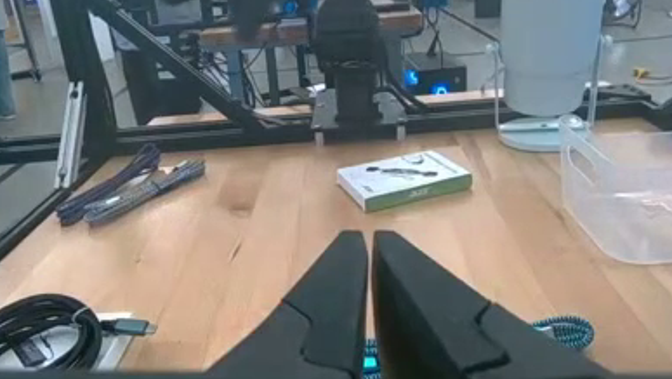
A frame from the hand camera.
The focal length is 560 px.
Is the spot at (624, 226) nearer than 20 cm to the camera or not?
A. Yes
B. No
B

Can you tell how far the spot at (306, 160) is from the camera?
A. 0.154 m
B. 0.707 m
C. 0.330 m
B

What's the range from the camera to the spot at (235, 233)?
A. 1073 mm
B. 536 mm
B

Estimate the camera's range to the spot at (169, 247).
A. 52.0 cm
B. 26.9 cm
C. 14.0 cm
A

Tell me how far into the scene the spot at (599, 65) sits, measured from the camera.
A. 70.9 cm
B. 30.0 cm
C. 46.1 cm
A

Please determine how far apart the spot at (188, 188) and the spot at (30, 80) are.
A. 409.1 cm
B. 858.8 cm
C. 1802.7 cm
A

